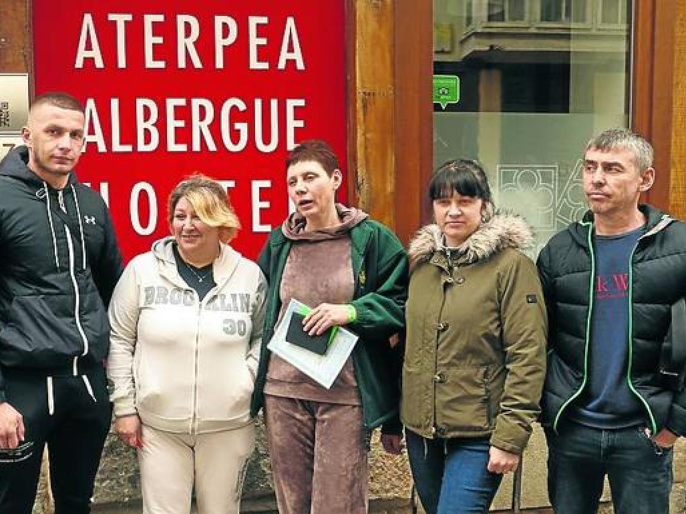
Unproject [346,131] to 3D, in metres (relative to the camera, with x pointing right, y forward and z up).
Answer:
(0.02, 4.21, 0.66)

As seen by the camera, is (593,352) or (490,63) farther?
(490,63)

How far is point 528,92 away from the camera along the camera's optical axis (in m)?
4.45

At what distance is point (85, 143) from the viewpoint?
3.96 m

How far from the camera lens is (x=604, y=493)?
4357 mm

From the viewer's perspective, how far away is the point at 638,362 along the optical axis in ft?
8.73

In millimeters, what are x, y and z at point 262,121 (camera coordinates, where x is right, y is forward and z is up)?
(-424, 4170, 709)

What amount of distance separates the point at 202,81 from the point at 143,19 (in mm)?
419

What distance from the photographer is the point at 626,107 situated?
454 centimetres

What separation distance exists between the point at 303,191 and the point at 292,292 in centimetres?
38

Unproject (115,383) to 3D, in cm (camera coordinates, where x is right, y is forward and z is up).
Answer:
(-84, 292, -47)

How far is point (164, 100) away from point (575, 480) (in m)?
2.64

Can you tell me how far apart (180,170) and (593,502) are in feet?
8.24

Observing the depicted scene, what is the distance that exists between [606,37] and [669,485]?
2.72 metres

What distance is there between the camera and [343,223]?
2962mm

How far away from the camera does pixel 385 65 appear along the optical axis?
407 centimetres

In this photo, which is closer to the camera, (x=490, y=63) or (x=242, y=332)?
(x=242, y=332)

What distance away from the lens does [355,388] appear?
115 inches

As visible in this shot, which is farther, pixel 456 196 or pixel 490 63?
pixel 490 63

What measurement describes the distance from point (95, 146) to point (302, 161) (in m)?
1.56

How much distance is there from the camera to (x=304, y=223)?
9.98 ft
